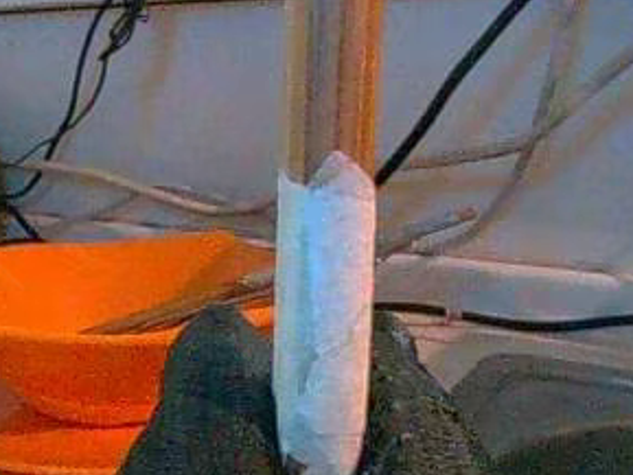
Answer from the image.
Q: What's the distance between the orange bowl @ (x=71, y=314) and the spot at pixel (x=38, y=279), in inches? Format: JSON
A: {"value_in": 1.0}
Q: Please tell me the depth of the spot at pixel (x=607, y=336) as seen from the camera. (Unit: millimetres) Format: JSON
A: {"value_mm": 488}
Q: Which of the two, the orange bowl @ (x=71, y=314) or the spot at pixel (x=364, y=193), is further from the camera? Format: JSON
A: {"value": "orange bowl @ (x=71, y=314)"}
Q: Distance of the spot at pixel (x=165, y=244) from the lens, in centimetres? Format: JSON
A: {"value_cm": 46.6}
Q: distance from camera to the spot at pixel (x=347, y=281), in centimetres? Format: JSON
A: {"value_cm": 6.8}
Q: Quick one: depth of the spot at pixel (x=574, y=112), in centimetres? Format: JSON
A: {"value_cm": 47.5}
